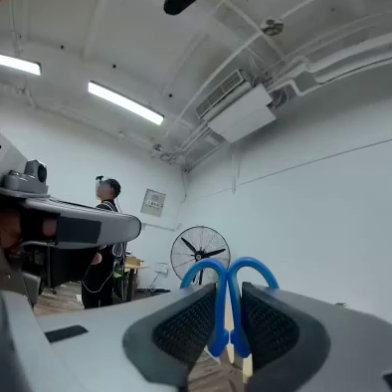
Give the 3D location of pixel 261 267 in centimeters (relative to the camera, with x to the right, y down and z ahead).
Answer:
(4.6, 5.3, 9.6)

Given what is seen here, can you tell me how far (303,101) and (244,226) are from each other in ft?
6.186

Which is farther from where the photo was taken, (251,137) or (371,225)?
(251,137)

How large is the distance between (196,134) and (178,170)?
1.198 m

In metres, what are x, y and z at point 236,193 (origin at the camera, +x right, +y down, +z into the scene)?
(0.568, -0.039, 2.035)

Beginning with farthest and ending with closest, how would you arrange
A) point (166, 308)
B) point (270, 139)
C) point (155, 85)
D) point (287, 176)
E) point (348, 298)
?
point (155, 85), point (270, 139), point (287, 176), point (348, 298), point (166, 308)

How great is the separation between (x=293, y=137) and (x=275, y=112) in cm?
42.2

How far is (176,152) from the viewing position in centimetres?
316.8

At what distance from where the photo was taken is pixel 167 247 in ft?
10.269

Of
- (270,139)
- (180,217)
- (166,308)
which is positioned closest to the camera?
(166,308)

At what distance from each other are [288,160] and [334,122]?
65.6 centimetres

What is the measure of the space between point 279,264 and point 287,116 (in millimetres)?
1895

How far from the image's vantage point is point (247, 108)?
1.634 metres

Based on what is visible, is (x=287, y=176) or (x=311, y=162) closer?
(x=311, y=162)

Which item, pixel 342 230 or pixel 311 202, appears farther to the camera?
pixel 311 202

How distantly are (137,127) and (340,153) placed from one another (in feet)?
10.597

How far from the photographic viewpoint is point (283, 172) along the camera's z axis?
1.479 meters

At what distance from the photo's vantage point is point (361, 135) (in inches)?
31.83

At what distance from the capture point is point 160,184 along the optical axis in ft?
10.985

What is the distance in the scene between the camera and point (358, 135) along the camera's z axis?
83.4 centimetres

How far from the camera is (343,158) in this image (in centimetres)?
93.1

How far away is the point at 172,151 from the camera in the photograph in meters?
3.179

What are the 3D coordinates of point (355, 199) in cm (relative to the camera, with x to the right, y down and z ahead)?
(122.3, -0.3, 76.2)
